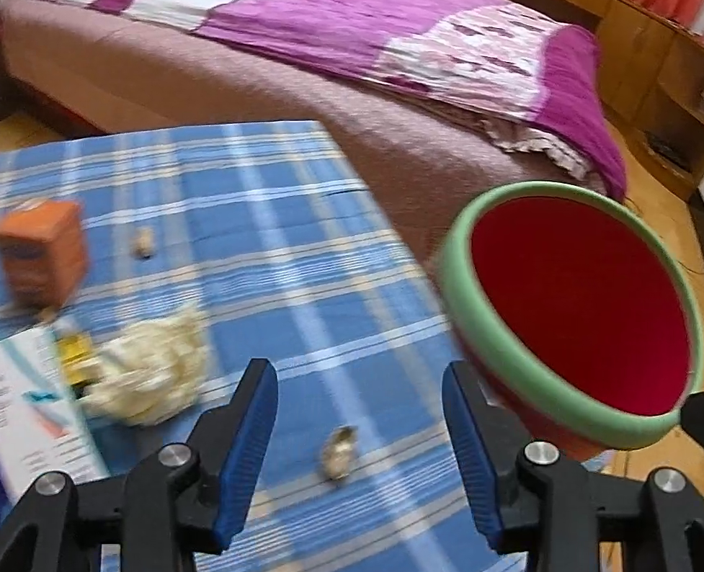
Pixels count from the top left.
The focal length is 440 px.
* **sensor-to-point at <60, 253> distance:** 0.21m
* **the point at <338, 168> → the point at <60, 253> length:** 0.25m
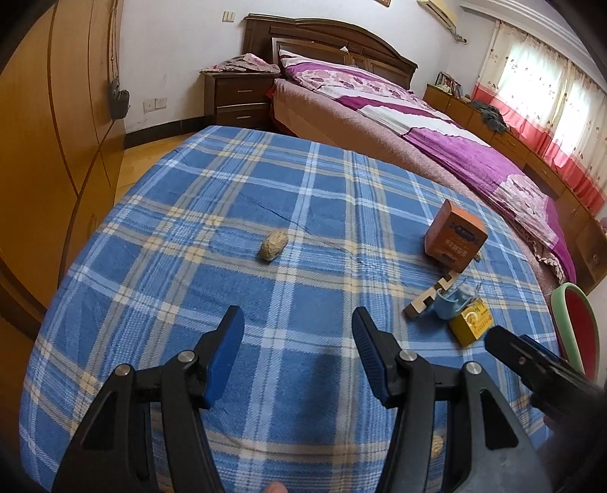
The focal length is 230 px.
* **sensor-to-point at <268, 415> distance:** 0.10m
* **the point at <268, 415> → the point at <481, 149> length:** 1.72m
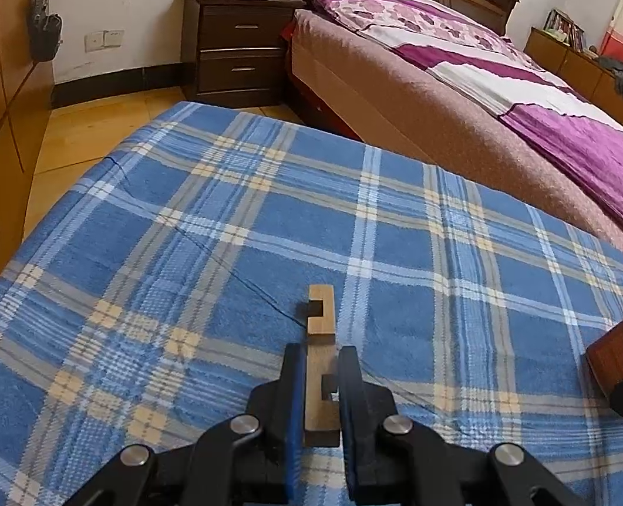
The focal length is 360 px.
* **sensor-to-point at <141, 152> distance:** 0.21m
* **the point at <120, 230> → the point at <141, 152> length:** 0.07m
